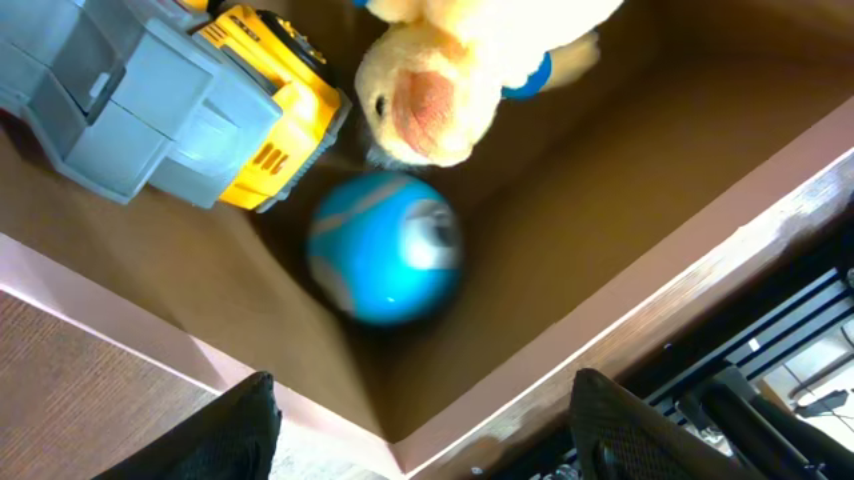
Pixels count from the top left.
Q1. How far is the round blue-and-grey toy at (383, 240) from where the fingertips are in m? Reply in plain English.
A1. Around 0.072 meters to the round blue-and-grey toy at (383, 240).

